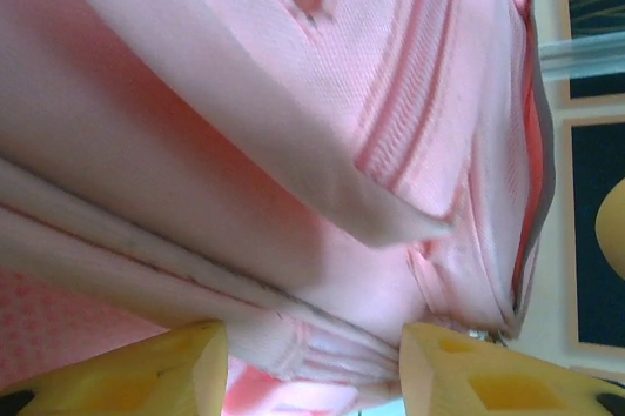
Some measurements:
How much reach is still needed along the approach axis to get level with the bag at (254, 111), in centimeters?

2 cm

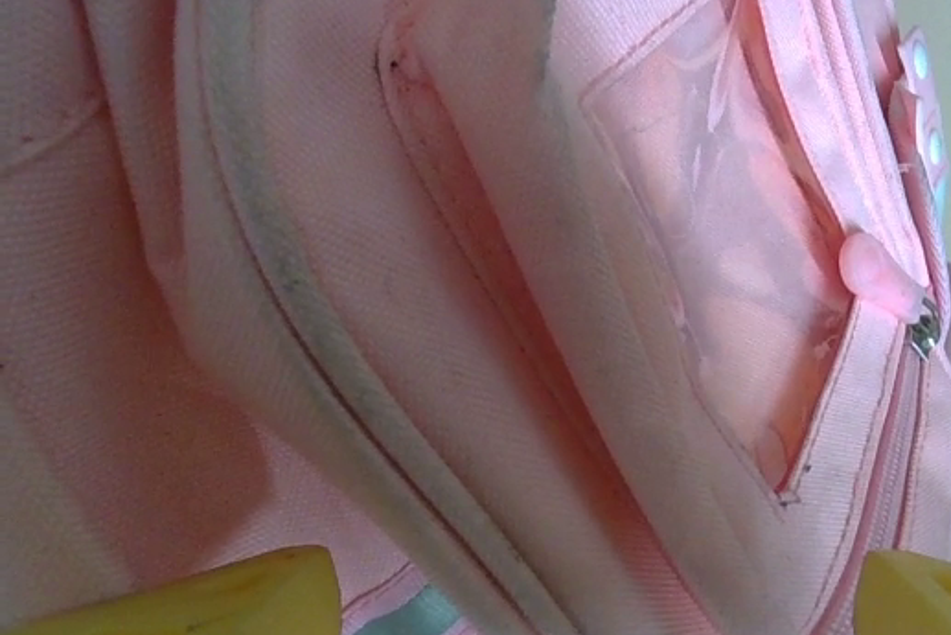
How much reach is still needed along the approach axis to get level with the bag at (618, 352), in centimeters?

1 cm

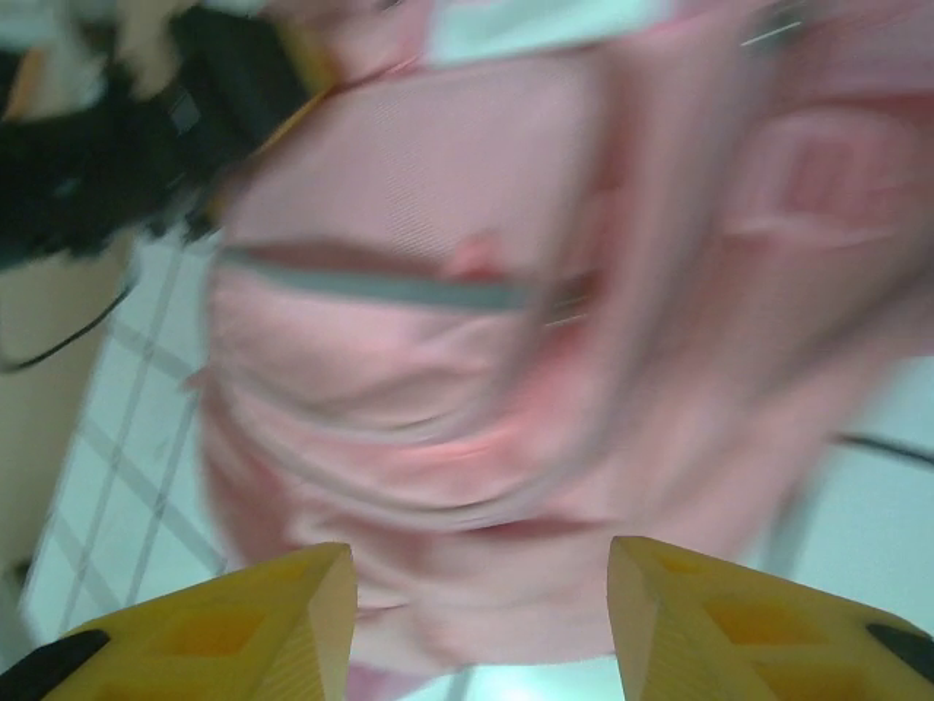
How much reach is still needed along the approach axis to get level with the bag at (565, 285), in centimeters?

10 cm

